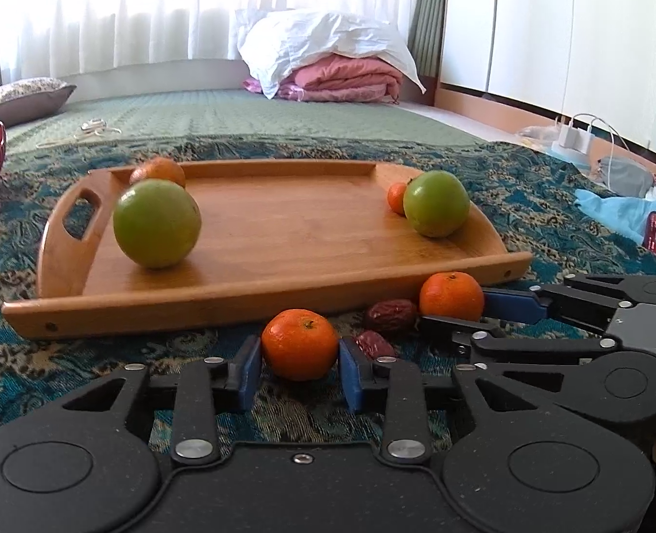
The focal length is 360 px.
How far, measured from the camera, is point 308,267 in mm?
252

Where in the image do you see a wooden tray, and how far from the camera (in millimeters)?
(285, 242), 276 millimeters

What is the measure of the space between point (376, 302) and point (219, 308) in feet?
0.295

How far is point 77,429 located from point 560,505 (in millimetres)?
91

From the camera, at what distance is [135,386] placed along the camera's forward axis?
0.081 metres

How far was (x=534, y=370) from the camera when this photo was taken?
11.6 cm

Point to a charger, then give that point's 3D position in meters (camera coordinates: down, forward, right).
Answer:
(571,137), at (-0.337, 0.770, 0.667)

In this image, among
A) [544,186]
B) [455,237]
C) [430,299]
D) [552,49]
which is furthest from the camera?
[552,49]

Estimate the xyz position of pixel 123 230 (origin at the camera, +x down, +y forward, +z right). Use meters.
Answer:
(-0.021, 0.194, -0.124)

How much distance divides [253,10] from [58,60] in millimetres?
916

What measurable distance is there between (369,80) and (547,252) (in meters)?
1.189

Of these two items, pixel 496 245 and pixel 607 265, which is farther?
pixel 607 265

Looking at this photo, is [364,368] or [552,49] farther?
[552,49]

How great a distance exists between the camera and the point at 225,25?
1.302 meters

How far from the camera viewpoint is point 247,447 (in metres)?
0.062

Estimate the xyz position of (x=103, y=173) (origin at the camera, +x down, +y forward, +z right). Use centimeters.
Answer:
(-9.6, 31.7, -23.3)

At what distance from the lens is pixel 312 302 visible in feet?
0.676

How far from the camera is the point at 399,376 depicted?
0.317ft

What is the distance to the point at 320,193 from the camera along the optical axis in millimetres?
374
